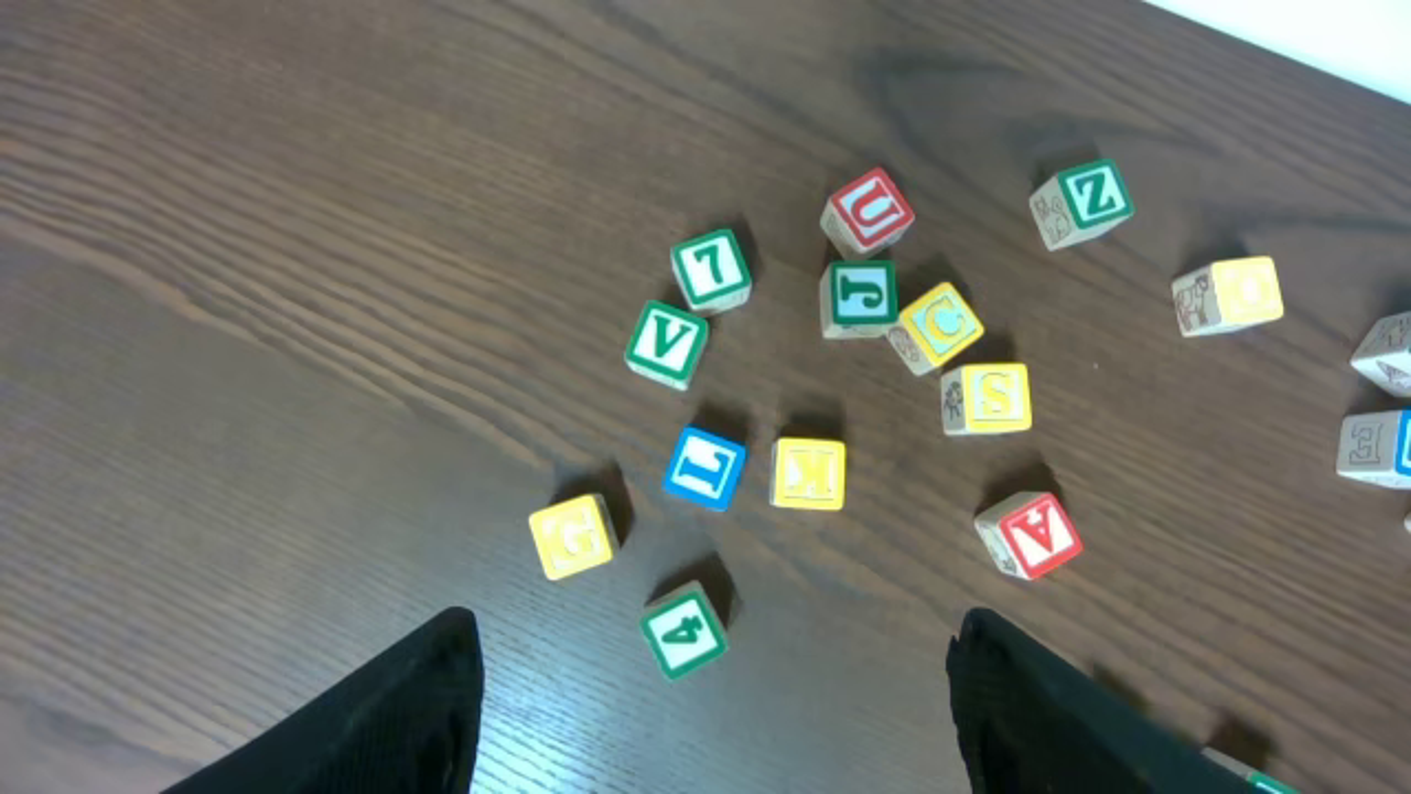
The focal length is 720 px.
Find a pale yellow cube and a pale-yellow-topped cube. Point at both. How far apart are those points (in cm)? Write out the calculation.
Pale yellow cube: pixel (986, 406), depth ~ 32.1 cm
Pale-yellow-topped cube: pixel (576, 539), depth ~ 31.2 cm
Difference across the image ~ 19.1 cm
Depth difference = 32.1 - 31.2 = 0.9 cm
Total distance = sqrt(difference across the image**2 + depth difference**2) = sqrt(19.1**2 + 0.9**2) = 19.1 cm
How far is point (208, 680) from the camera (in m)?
0.332
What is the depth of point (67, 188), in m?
0.359
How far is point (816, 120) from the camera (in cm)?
36.7
